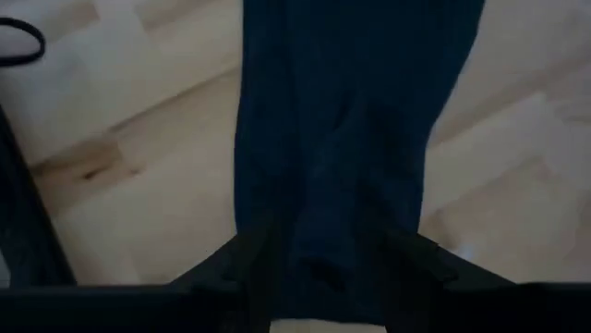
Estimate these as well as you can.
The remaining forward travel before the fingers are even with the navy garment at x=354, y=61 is 18.0 centimetres.
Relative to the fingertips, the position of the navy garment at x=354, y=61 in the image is higher.
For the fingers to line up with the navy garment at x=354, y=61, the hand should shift 3.8 centimetres to the right.
